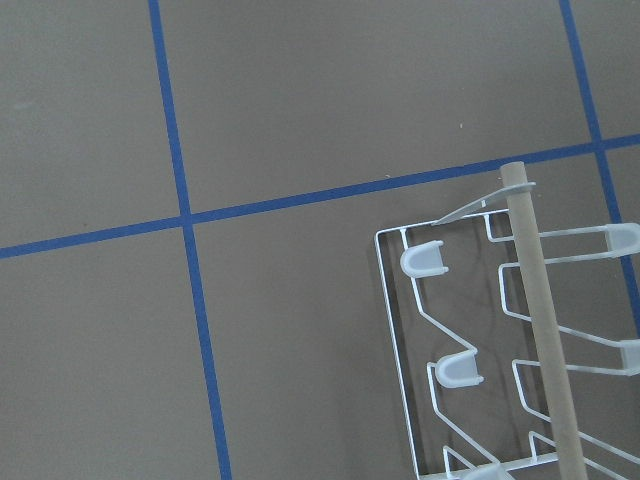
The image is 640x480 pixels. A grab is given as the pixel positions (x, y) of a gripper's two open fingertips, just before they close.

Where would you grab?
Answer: [[410, 231], [421, 293]]

